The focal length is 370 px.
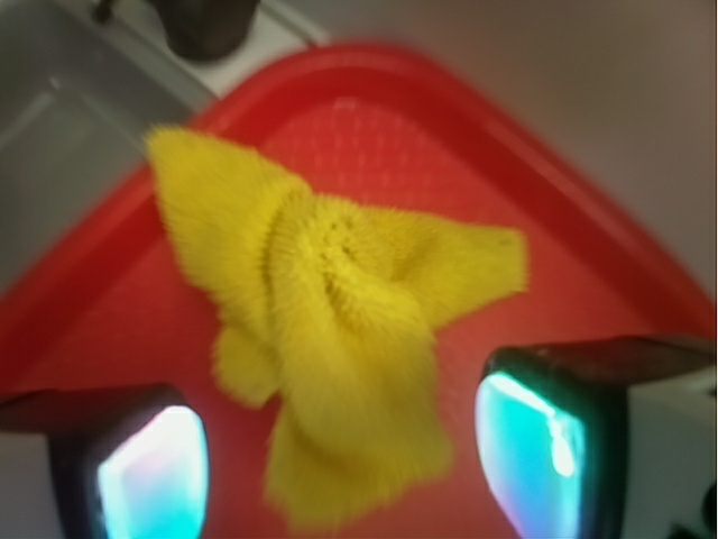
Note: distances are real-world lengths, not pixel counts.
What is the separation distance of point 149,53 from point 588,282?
0.201 metres

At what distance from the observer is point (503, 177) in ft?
0.444

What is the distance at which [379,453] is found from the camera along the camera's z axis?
8.2 cm

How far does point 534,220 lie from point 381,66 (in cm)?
8.1

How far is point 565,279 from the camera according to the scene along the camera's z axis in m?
0.133

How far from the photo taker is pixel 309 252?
0.077 metres

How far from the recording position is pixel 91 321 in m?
0.117

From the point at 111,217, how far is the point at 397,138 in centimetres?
10.3

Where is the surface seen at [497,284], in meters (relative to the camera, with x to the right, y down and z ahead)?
(0.050, 0.003, 0.118)

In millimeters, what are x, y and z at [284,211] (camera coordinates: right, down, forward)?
(-13, -14, 83)

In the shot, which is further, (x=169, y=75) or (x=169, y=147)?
(x=169, y=75)

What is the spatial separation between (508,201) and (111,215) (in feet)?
0.450

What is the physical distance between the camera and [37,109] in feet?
0.598

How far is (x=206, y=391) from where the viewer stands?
0.375 feet

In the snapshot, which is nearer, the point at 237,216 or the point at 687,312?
the point at 237,216

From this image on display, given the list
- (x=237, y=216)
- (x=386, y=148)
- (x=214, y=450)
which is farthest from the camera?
(x=386, y=148)

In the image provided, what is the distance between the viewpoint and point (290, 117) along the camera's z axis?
0.138m

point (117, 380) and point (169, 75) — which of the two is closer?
point (117, 380)

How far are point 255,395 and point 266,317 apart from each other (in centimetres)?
1.9

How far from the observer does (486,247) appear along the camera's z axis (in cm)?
11.7

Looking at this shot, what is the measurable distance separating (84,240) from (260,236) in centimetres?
6.8

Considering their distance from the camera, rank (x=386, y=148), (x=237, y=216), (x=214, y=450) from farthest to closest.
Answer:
1. (x=386, y=148)
2. (x=214, y=450)
3. (x=237, y=216)

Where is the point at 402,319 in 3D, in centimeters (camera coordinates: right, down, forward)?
(1.3, 0.9, 7.7)
